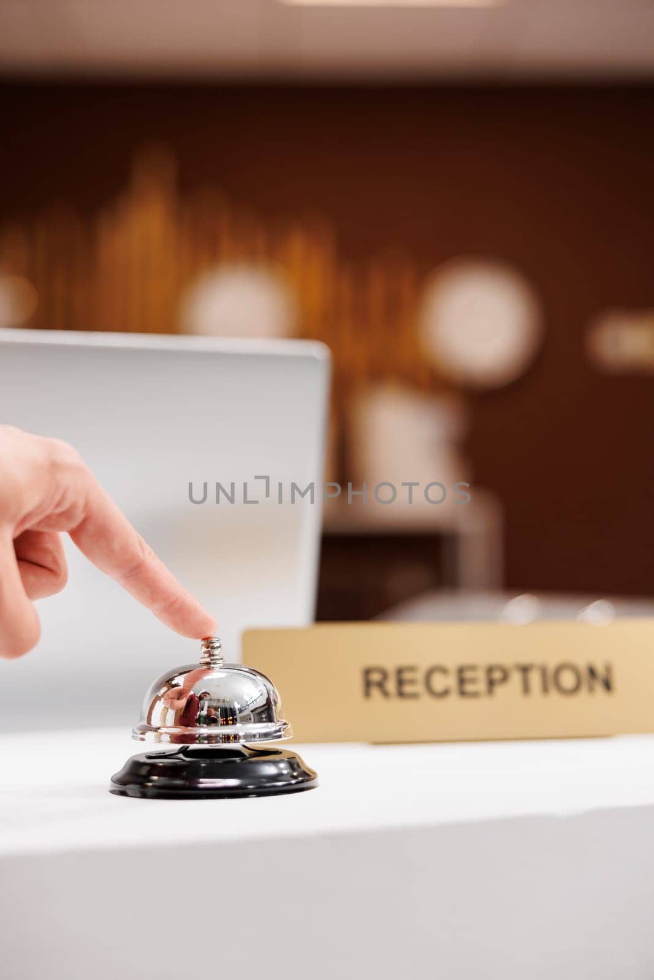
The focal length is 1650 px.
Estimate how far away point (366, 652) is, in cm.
83.3
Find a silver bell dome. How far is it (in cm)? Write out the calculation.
Pixel: (212, 705)
Endpoints: (143, 707), (281, 705)
Apparent span = sqrt((281 - 143)^2 + (707 - 705)^2) = 138 px
Physical span ≈ 5.8 cm
Distance from the camera = focal length * physical span / apparent span = 1650 * 5.8 / 138 = 69.3 cm
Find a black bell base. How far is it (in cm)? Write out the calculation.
Pixel: (212, 774)
Endpoints: (113, 776), (313, 770)
Apparent span = sqrt((313 - 113)^2 + (776 - 770)^2) = 200 px
Physical span ≈ 8.3 cm
Distance from the camera = focal length * physical span / apparent span = 1650 * 8.3 / 200 = 68.5 cm
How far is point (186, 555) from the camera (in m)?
0.940
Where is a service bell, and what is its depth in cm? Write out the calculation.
Pixel: (212, 736)
Endpoints: (135, 738), (290, 732)
Apparent span = sqrt((290 - 135)^2 + (738 - 732)^2) = 155 px
Physical span ≈ 6.5 cm
Distance from the camera = focal length * physical span / apparent span = 1650 * 6.5 / 155 = 69.2 cm
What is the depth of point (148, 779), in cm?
68.1
